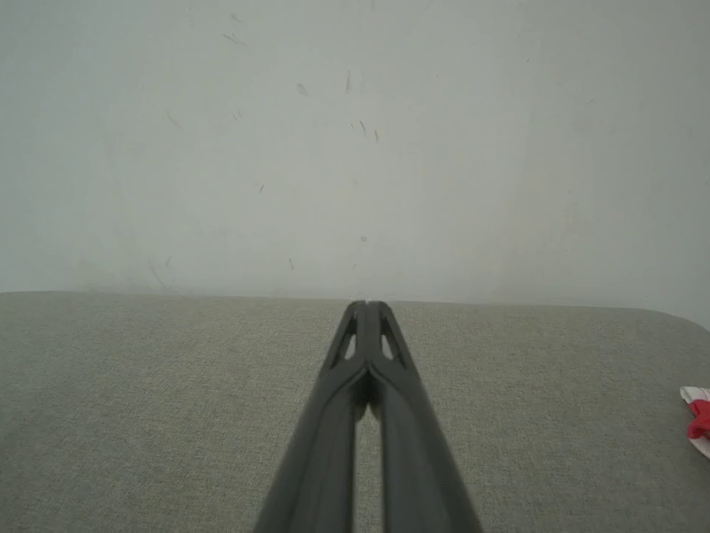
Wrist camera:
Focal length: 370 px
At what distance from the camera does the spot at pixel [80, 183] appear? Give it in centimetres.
Depth: 60.5cm.
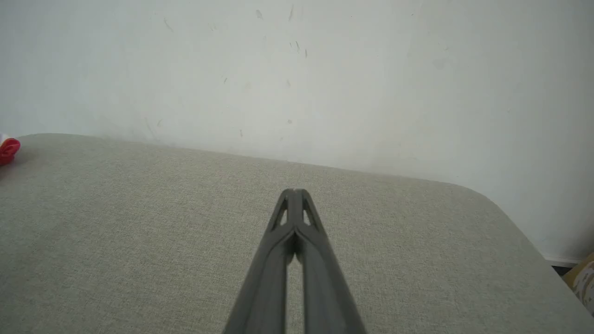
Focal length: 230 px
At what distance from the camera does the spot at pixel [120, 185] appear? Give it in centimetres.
Depth: 34.9cm.
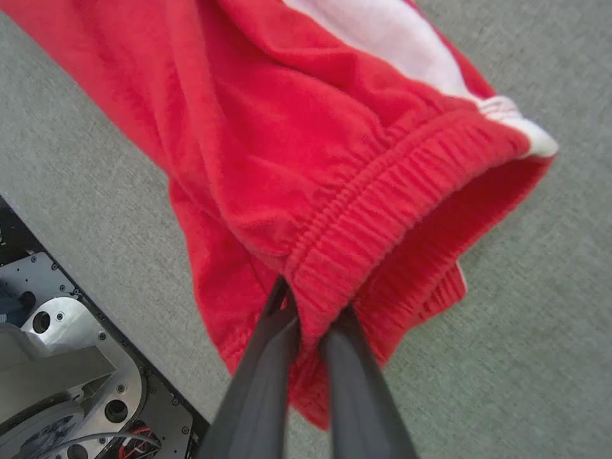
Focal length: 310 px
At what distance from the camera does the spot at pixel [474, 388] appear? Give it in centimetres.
Depth: 11.9cm.
